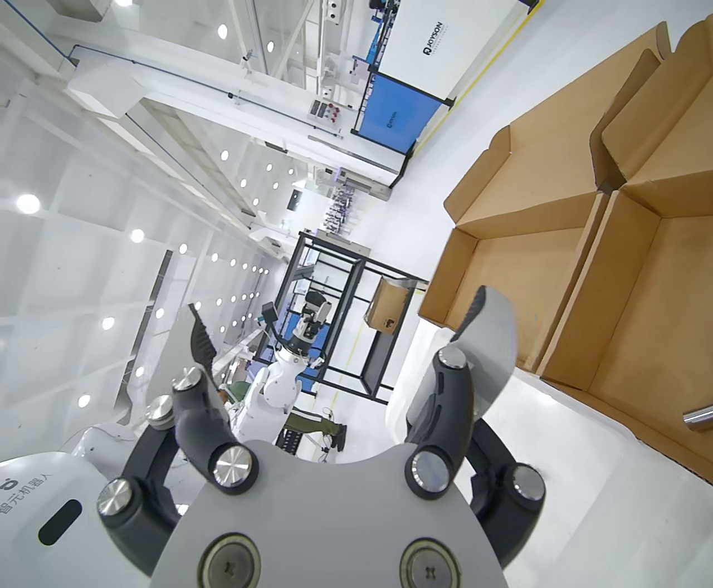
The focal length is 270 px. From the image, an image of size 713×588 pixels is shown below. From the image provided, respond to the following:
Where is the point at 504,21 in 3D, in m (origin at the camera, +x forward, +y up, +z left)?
(2.152, 2.505, -1.552)

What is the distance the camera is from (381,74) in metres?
3.157

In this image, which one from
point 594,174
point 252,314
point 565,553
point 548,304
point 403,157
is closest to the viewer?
point 565,553

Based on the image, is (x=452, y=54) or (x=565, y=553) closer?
(x=565, y=553)

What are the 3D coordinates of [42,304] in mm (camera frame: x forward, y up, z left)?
(2989, -114, 3386)

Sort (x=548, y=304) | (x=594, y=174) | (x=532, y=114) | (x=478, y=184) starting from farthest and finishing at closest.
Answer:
(x=478, y=184) → (x=532, y=114) → (x=548, y=304) → (x=594, y=174)

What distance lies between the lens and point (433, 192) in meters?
2.933

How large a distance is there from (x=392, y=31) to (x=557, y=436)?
3.655 m

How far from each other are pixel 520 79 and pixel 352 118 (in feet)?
9.449

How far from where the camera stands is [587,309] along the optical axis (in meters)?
0.266

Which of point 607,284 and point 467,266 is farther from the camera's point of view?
point 467,266

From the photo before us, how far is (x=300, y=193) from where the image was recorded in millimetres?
6015

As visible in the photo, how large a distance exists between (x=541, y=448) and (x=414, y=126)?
4.533m

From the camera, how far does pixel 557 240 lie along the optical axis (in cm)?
38.0

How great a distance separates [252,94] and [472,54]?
2618 mm

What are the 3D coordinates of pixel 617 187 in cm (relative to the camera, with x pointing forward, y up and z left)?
(25.5, 11.4, -30.1)

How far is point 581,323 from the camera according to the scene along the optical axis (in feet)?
0.881

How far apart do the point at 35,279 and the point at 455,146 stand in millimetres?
4765

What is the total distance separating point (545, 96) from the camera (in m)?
1.439

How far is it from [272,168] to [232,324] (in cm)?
363.0

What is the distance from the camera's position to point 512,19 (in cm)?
210.2

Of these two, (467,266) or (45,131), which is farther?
(45,131)

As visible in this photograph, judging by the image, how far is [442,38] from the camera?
243.1 centimetres
